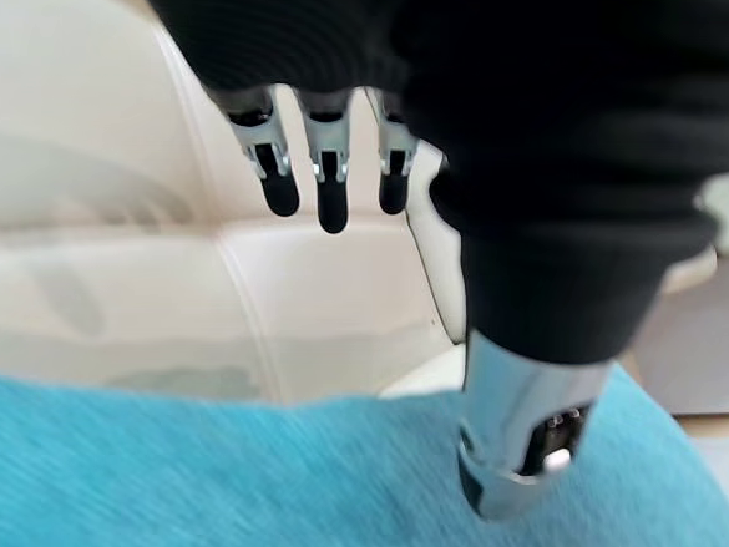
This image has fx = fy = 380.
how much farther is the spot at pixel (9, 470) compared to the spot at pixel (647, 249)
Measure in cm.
3.0 centimeters

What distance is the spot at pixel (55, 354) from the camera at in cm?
20.8 centimeters

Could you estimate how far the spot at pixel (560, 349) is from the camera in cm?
6.2 centimeters

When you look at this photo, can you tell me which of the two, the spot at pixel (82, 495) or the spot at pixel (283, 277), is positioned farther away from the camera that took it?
the spot at pixel (283, 277)

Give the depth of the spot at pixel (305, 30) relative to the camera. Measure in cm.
6.4 centimeters

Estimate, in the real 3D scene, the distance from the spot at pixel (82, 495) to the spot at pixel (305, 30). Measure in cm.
11.2 centimeters

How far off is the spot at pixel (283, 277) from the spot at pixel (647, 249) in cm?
31.4 centimeters

